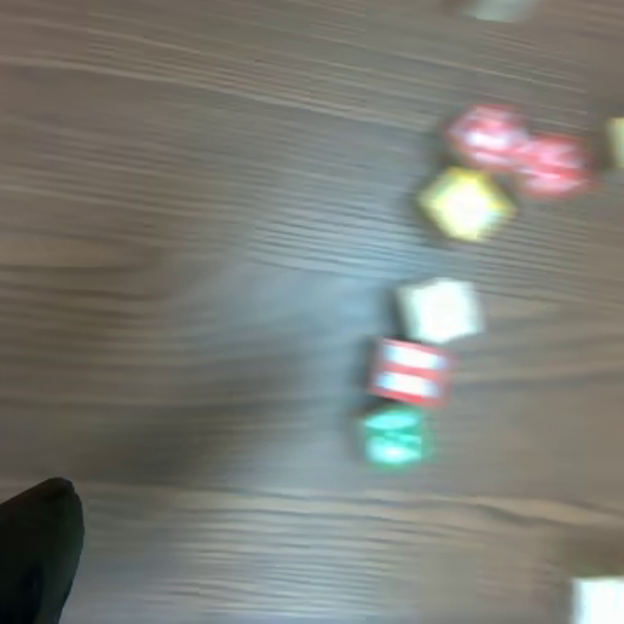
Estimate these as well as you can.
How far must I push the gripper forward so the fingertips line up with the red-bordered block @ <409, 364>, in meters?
approximately 0.183 meters
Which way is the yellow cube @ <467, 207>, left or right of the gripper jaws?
right
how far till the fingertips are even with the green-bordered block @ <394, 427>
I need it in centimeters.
approximately 16.7 centimeters
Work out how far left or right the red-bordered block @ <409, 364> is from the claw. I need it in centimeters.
right by 2.2 centimeters
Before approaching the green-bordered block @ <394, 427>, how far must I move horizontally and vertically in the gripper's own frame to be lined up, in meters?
right by 0.014 meters; down by 0.111 meters
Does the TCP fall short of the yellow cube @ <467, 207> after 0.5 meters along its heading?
no
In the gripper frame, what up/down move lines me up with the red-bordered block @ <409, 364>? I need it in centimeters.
down by 8.2 centimeters
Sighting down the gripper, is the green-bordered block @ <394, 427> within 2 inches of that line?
no
